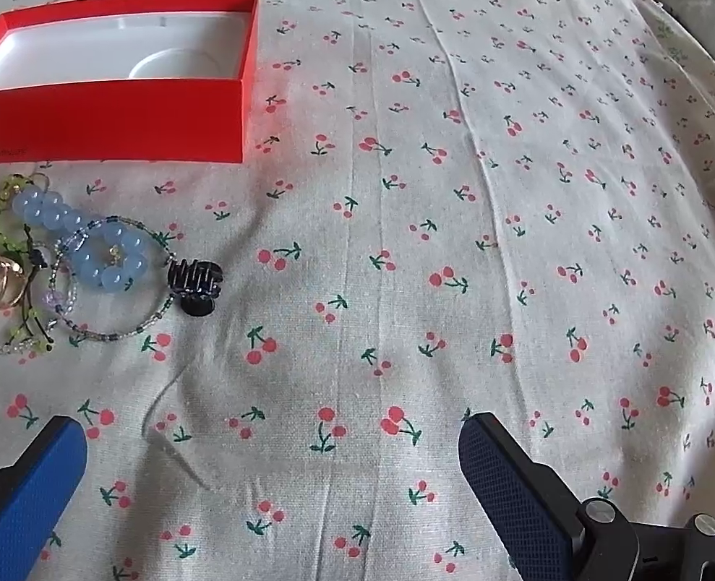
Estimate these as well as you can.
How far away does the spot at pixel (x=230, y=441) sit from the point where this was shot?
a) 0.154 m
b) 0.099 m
a) 0.154 m
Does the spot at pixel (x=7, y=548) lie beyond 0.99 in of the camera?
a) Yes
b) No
a) Yes
